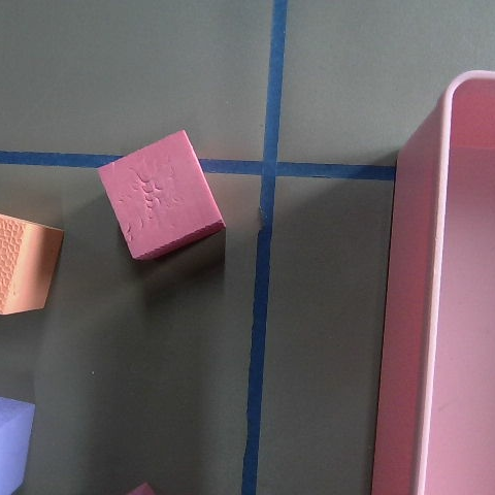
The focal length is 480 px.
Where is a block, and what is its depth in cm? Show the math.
Location: (157, 188)
Opposite edges: (116, 216), (204, 179)
Span in the image = √((204 − 116)² + (216 − 179)²) = 95 px
Real span ≈ 5.9 cm
Depth = focal length × real span / span in the image = 480 × 5.9 / 95 = 29.8 cm
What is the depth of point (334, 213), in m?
0.338
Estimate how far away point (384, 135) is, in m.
0.336
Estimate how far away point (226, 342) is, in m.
0.343
